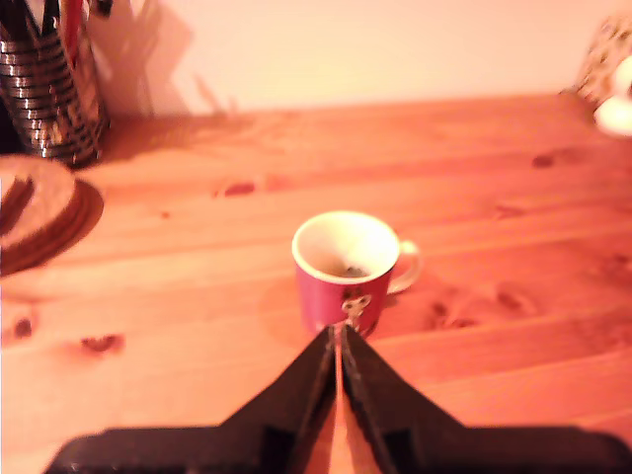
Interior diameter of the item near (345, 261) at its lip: 7.6 cm
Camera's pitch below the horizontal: 40 deg
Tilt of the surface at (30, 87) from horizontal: 87 deg
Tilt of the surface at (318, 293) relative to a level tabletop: 85 deg
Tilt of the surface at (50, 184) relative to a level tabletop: 2 deg
